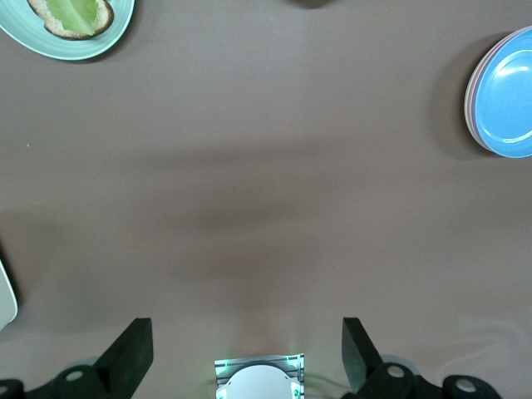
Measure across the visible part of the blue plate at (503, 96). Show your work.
Real span ~ 17.7 cm
Opposite edges: (502, 46), (502, 155)
Apparent span = 155 - 46 = 109 px
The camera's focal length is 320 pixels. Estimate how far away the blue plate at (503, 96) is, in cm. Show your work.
Depth = focal length * real span / apparent span = 320 * 17.7 / 109 = 52.0 cm
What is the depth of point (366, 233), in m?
0.607
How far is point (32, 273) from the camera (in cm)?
57.6
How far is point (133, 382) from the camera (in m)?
0.131
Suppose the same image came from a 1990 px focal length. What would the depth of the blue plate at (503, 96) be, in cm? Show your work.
Depth = focal length * real span / apparent span = 1990 * 17.7 / 109 = 323.1 cm
